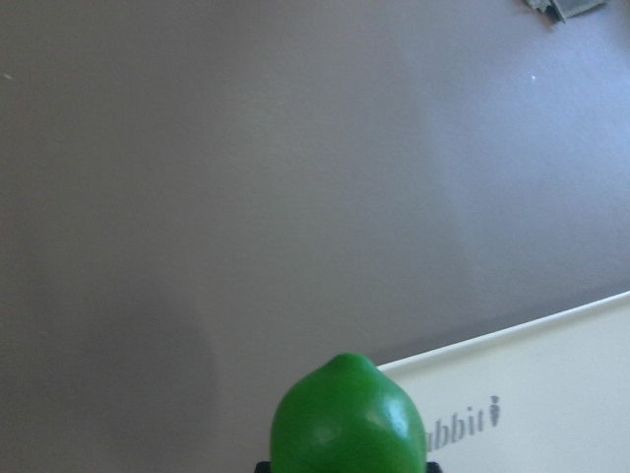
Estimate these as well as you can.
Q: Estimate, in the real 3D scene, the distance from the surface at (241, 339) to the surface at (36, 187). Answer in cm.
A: 12.5 centimetres
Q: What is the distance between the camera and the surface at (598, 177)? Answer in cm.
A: 37.4 centimetres
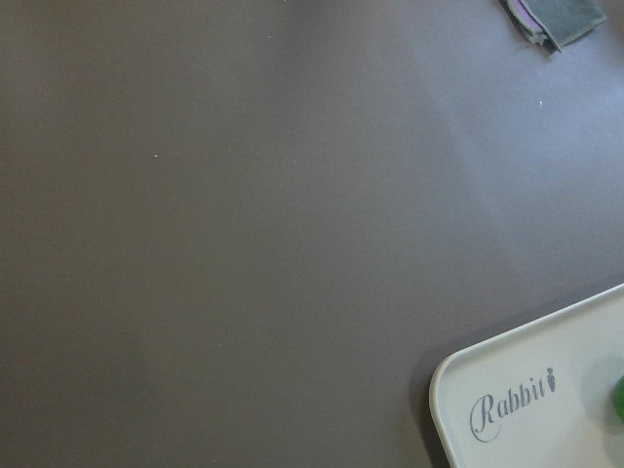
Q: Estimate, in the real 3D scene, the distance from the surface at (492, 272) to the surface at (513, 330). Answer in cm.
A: 4.8 centimetres
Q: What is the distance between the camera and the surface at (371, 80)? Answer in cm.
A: 38.4 centimetres
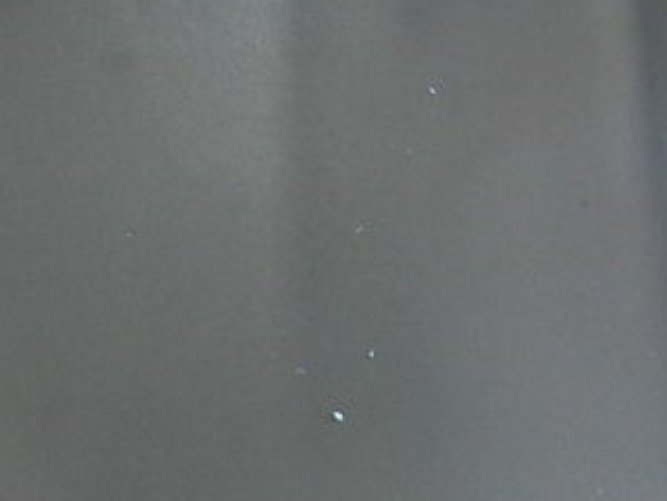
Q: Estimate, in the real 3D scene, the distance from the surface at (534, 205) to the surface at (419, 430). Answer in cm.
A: 8.8 centimetres
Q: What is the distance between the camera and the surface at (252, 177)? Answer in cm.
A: 35.5 centimetres
